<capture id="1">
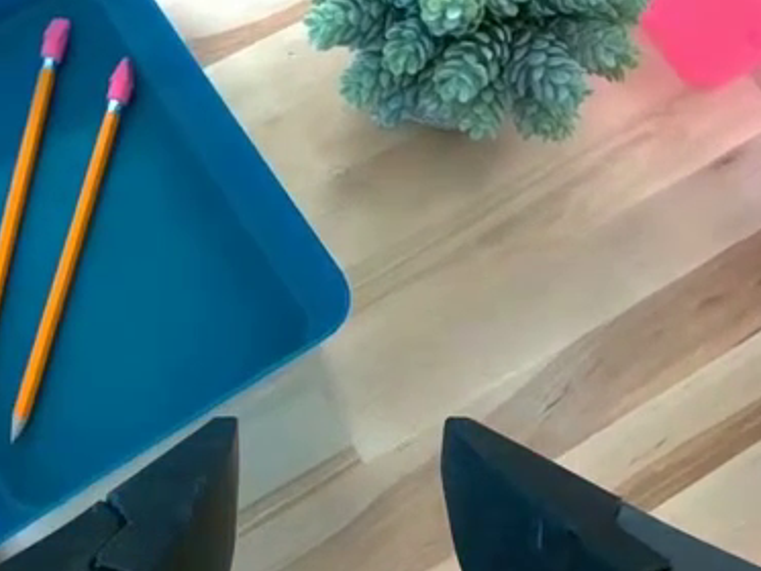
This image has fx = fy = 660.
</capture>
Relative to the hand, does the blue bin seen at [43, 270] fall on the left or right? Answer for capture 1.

left

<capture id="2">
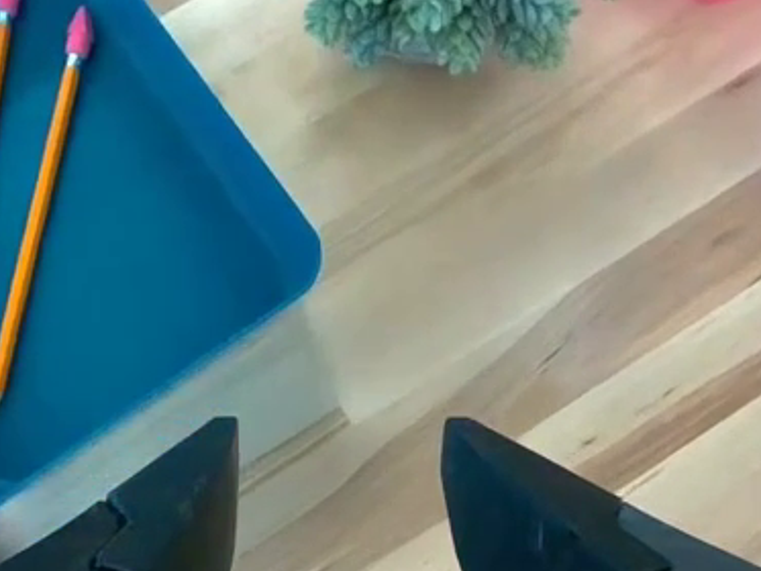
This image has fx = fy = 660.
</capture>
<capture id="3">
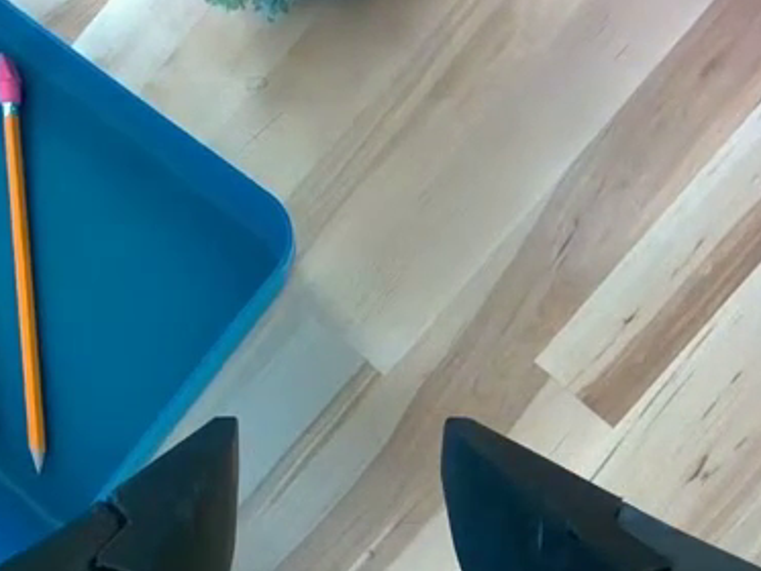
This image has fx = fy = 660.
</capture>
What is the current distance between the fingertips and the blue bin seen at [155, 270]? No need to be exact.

22 cm

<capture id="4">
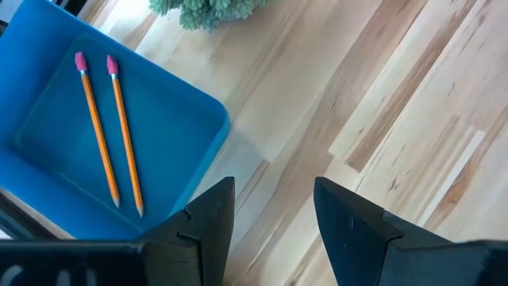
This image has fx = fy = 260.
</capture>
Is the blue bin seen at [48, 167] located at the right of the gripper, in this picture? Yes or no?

no

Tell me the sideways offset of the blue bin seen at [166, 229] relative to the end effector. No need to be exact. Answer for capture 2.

left 7 cm

